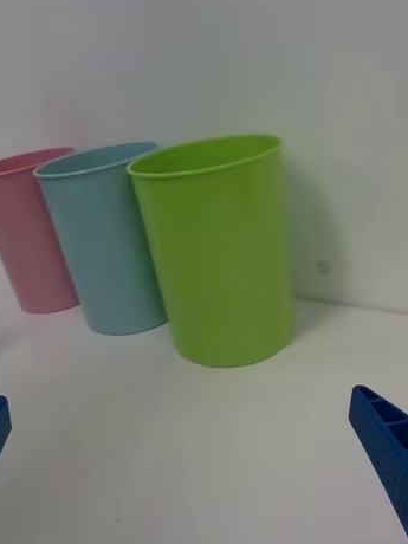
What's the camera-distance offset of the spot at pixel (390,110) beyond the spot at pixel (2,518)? by 9.3 cm
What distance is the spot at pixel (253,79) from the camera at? Depth: 53.0 cm.
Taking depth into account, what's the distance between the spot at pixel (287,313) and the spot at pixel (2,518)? Straight line: 34.4 cm.
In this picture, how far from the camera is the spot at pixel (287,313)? Around 53.2 cm.
